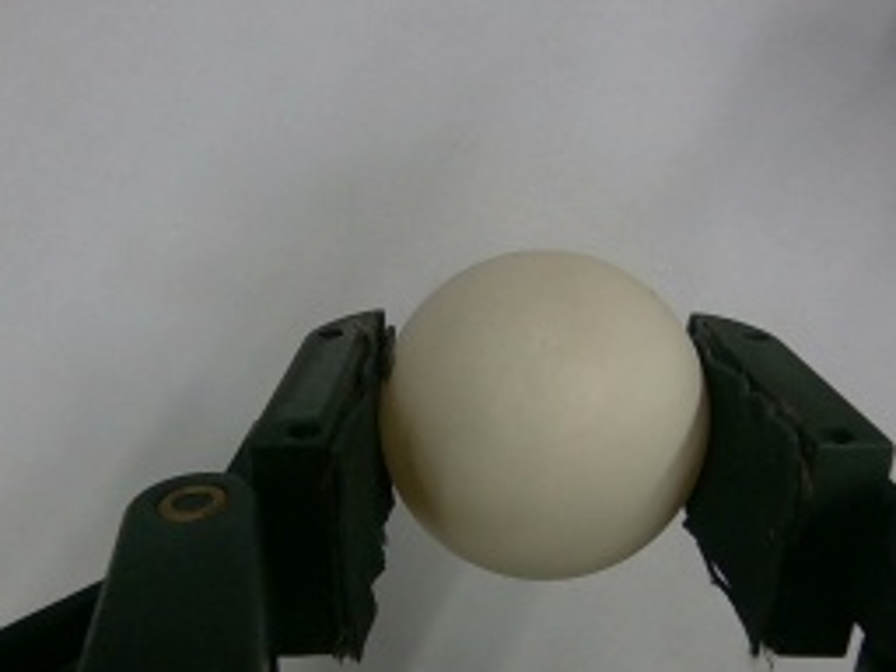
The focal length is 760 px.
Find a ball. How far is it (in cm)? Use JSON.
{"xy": [544, 393], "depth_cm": 7.2}
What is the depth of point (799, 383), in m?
0.07
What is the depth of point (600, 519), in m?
0.07
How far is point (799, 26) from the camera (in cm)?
21.9
